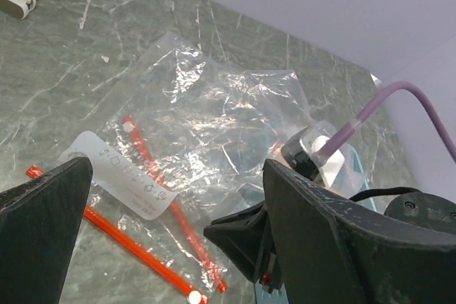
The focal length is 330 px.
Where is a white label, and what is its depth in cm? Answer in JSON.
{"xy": [116, 174], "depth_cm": 43.0}
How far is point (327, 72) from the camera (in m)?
0.847
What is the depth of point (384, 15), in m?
0.794
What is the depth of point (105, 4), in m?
0.578
